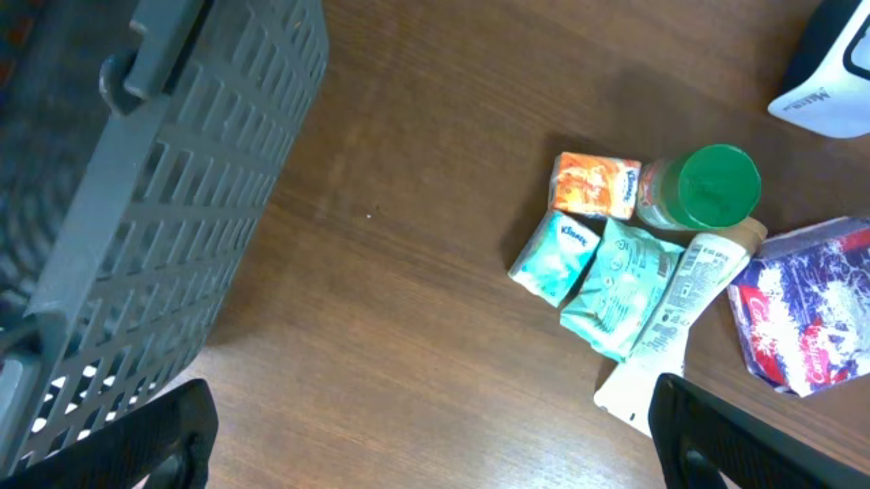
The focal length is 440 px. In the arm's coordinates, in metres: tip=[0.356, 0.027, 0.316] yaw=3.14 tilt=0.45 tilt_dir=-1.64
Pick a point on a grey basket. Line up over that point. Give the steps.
Grey basket: pixel (210, 99)
Where the gripper would land: (424, 277)
Error right in the image ≈ -0.103 m
Error up in the image ≈ 0.100 m
Image right, in the arm's axes = (cos(yaw), sin(yaw)) = (cos(3.14), sin(3.14)) = (-1.000, 0.002)
Image up, in the arm's axes = (-sin(yaw), cos(yaw)) = (-0.002, -1.000)
Move = error right × image right + error up × image up = -0.103 × (-1.000, 0.002) + 0.100 × (-0.002, -1.000) = (0.103, -0.100) m
Target = tip + move = (0.356, 0.027) + (0.103, -0.100) = (0.459, -0.073) m
Length of the move = √(0.103² + (-0.100)²) = 0.144 m
Lined up already (within 0.02 m)? 0.144 ≥ 0.02, so no
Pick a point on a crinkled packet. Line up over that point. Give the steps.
Crinkled packet: pixel (558, 253)
Where the gripper would land: (424, 277)
Error right in the image ≈ 0.117 m
Error up in the image ≈ 0.025 m
Image right, in the arm's axes = (cos(yaw), sin(yaw)) = (cos(3.14), sin(3.14)) = (-1.000, 0.002)
Image up, in the arm's axes = (-sin(yaw), cos(yaw)) = (-0.002, -1.000)
Move = error right × image right + error up × image up = 0.117 × (-1.000, 0.002) + 0.025 × (-0.002, -1.000) = (-0.117, -0.025) m
Target = tip + move = (0.356, 0.027) + (-0.117, -0.025) = (0.239, 0.002) m
Length of the move = √((-0.117)² + (-0.025)²) = 0.120 m
Lined up already (within 0.02 m)? 0.120 ≥ 0.02, so no
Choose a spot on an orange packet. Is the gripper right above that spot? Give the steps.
Orange packet: pixel (593, 182)
Where the gripper would land: (424, 277)
Error right in the image ≈ 0.149 m
Error up in the image ≈ 0.088 m
Image right, in the arm's axes = (cos(yaw), sin(yaw)) = (cos(3.14), sin(3.14)) = (-1.000, 0.002)
Image up, in the arm's axes = (-sin(yaw), cos(yaw)) = (-0.002, -1.000)
Move = error right × image right + error up × image up = 0.149 × (-1.000, 0.002) + 0.088 × (-0.002, -1.000) = (-0.149, -0.088) m
Target = tip + move = (0.356, 0.027) + (-0.149, -0.088) = (0.207, -0.061) m
Length of the move = √((-0.149)² + (-0.088)²) = 0.173 m
Lined up (within 0.02 m)? 0.173 ≥ 0.02, so no
